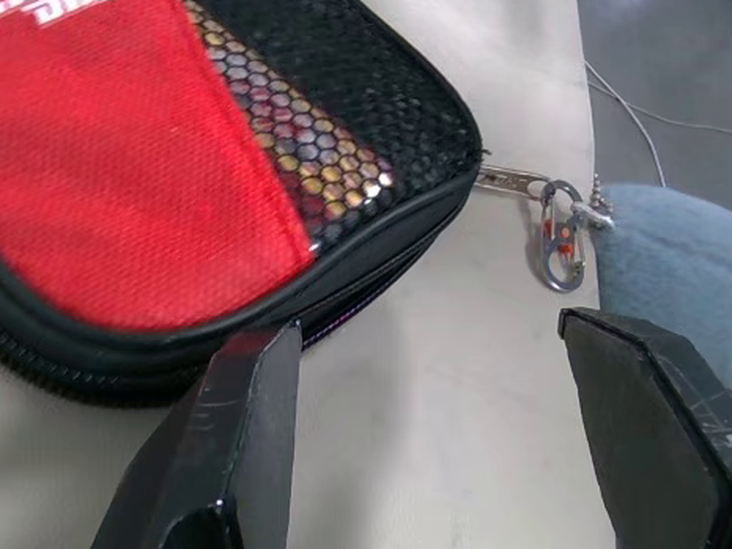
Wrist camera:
the small metal clip at 556,236/the spot at pixel 197,504 closer to camera: The spot at pixel 197,504
proximity winner the spot at pixel 564,298 vs the spot at pixel 402,145: The spot at pixel 402,145
farther of the spot at pixel 606,258 and the spot at pixel 167,505: The spot at pixel 606,258
the spot at pixel 205,458 depth (from camera): 0.067 m
viewer distance to the spot at pixel 207,0: 0.141 m
3D dist the small metal clip at 556,236 to the spot at pixel 402,145: 0.062 m
